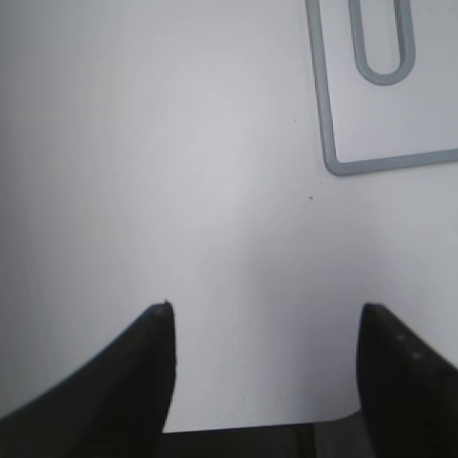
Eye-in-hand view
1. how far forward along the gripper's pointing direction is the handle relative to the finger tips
9.2 inches.
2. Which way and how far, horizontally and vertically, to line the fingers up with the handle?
3.7 inches right, 3.1 inches up.
